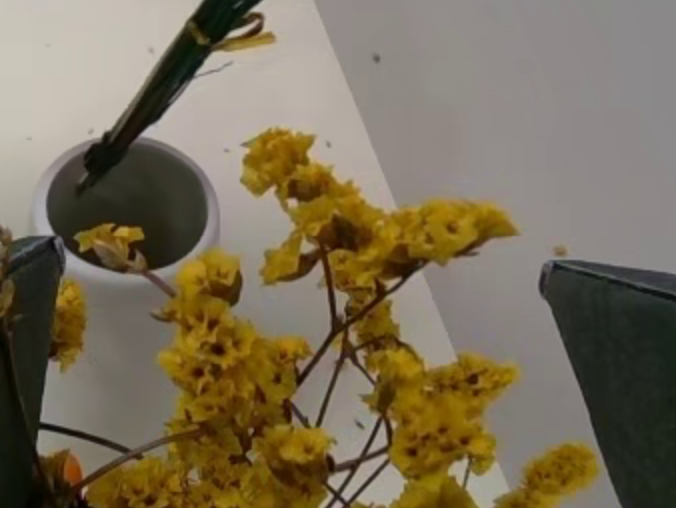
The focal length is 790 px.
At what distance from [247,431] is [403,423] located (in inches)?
0.93

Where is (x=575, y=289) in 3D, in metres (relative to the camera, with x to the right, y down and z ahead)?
(0.030, 0.004, 0.105)

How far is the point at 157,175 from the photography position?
26.8 centimetres

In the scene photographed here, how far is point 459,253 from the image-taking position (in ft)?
0.399

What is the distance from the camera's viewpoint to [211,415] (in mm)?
118

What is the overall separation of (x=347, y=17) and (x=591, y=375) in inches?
18.56

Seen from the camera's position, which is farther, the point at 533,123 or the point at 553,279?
the point at 533,123

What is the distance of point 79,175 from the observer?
10.05 inches

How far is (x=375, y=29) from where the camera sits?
0.539 m

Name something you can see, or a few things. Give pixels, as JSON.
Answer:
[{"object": "cylinder vase", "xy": [127, 207]}]

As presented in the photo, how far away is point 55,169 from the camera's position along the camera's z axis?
24.7 centimetres

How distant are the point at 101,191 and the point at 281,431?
17.1cm

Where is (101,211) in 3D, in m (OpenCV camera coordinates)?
(-0.083, -0.015, 0.270)

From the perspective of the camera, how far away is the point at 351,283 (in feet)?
0.442

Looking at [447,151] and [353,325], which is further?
[447,151]

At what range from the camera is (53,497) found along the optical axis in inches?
3.58

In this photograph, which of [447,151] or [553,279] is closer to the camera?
[553,279]
